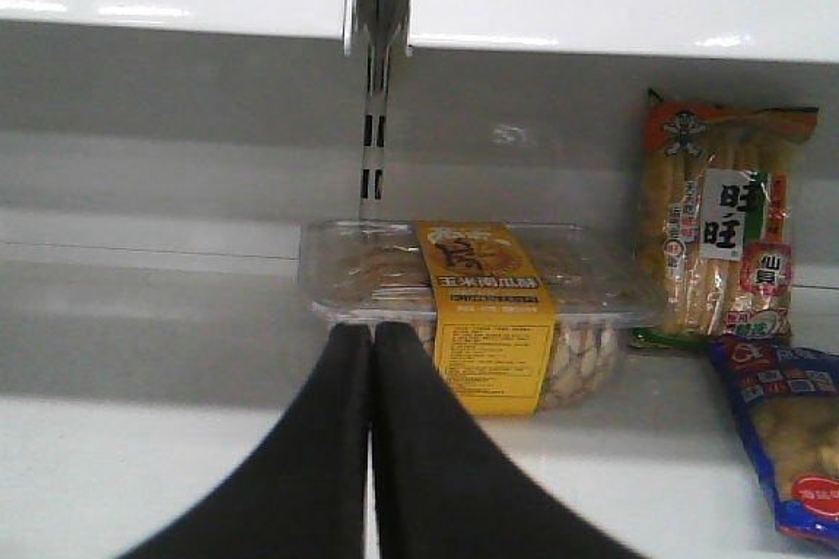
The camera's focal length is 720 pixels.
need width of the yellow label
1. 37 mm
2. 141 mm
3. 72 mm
3
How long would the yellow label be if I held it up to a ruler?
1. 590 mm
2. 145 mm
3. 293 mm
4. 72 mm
2
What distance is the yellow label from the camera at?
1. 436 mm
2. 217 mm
1
